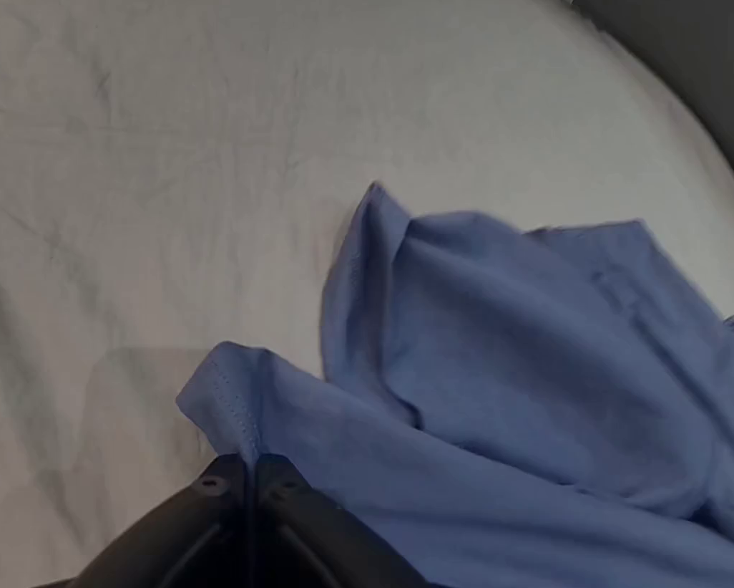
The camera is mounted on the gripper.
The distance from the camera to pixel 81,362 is 109mm.
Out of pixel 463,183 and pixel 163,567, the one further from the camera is pixel 463,183.
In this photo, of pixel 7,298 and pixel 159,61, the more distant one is pixel 159,61.
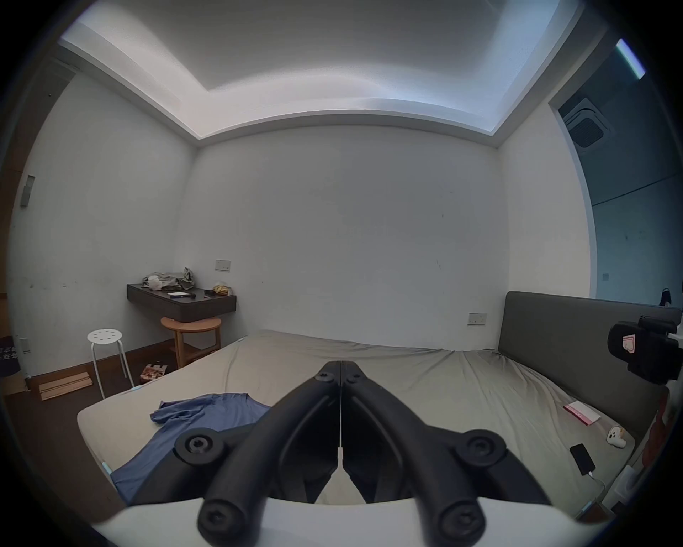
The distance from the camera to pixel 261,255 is 1582mm.
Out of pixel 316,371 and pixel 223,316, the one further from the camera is pixel 223,316.
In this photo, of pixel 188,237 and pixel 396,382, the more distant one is pixel 188,237.
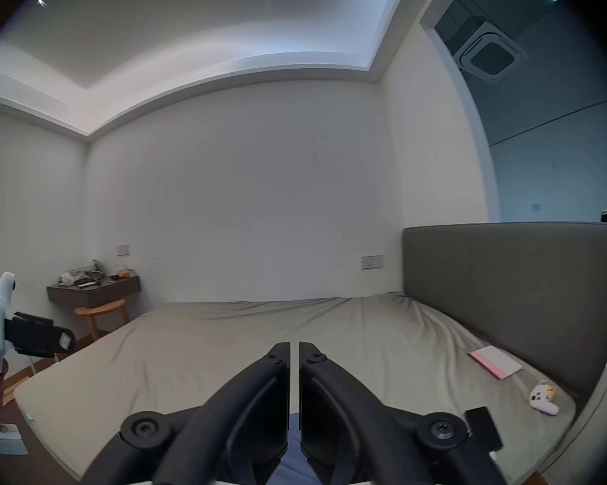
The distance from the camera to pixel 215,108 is 1471mm.
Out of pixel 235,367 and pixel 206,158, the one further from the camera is pixel 206,158.
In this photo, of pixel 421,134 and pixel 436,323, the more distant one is pixel 421,134.
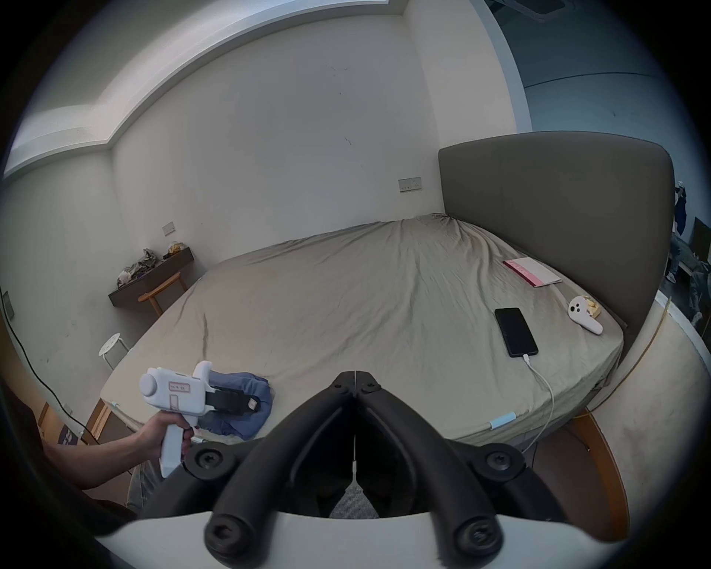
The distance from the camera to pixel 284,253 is 1333mm.
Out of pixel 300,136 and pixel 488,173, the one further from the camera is pixel 300,136.
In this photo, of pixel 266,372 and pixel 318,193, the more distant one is pixel 318,193.
